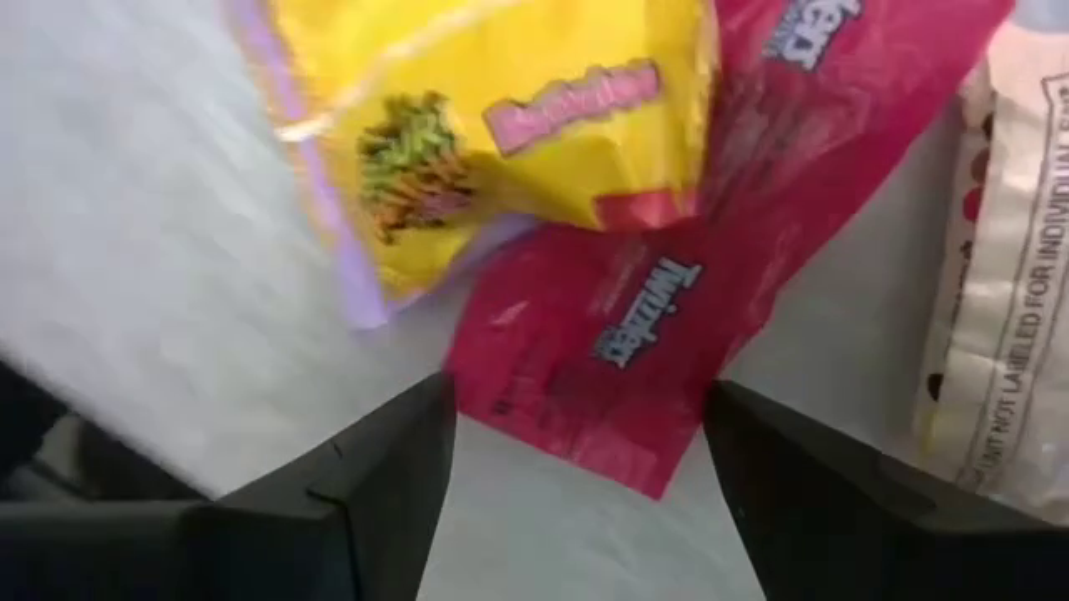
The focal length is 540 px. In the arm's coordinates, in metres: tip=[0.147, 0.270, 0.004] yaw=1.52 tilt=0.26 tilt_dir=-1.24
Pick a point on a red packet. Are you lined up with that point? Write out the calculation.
Red packet: pixel (652, 336)
Going straight down, the gripper lands at: (587, 393)
Offset right in the picture ≈ 0.011 m
Offset up in the picture ≈ 0.016 m
Picture right, in the arm's axes = (cos(yaw), sin(yaw)) = (cos(1.52), sin(1.52)) = (0.051, 0.999)
Picture up, in the arm's axes = (-sin(yaw), cos(yaw)) = (-0.999, 0.051)
Move = offset right × picture right + offset up × picture up = 0.011 × (0.051, 0.999) + 0.016 × (-0.999, 0.051) = (-0.015, 0.012) m
New position = tip + move = (0.147, 0.270) + (-0.015, 0.012) = (0.132, 0.282) m
Length of the move = √((-0.015)² + 0.012²) = 0.019 m
Lined up (within 0.02 m)? 0.019 < 0.02, so yes
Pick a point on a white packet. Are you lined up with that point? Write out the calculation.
White packet: pixel (1019, 251)
Going straight down, the gripper lands at: (587, 393)
Offset right in the picture ≈ 0.061 m
Offset up in the picture ≈ 0.036 m
Picture right, in the arm's axes = (cos(yaw), sin(yaw)) = (cos(1.52), sin(1.52)) = (0.051, 0.999)
Picture up, in the arm's axes = (-sin(yaw), cos(yaw)) = (-0.999, 0.051)
Move = offset right × picture right + offset up × picture up = 0.061 × (0.051, 0.999) + 0.036 × (-0.999, 0.051) = (-0.033, 0.063) m
New position = tip + move = (0.147, 0.270) + (-0.033, 0.063) = (0.114, 0.333) m
Length of the move = √((-0.033)² + 0.063²) = 0.071 m
Lined up (within 0.02 m)? 0.071 ≥ 0.02, so no
